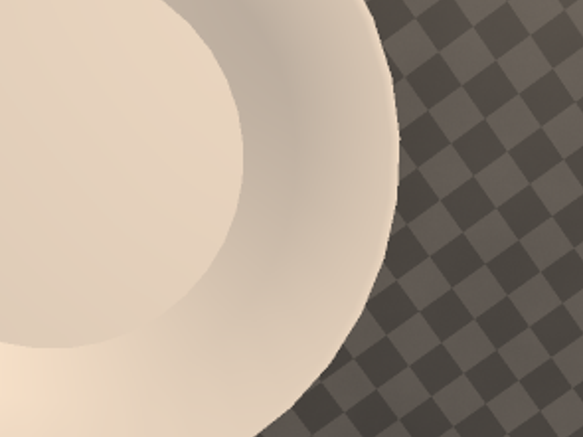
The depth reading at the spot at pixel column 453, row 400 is 432 mm.
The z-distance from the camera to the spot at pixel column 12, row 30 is 386 mm.
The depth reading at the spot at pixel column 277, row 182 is 403 mm.
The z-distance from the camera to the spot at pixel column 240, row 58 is 396 mm.
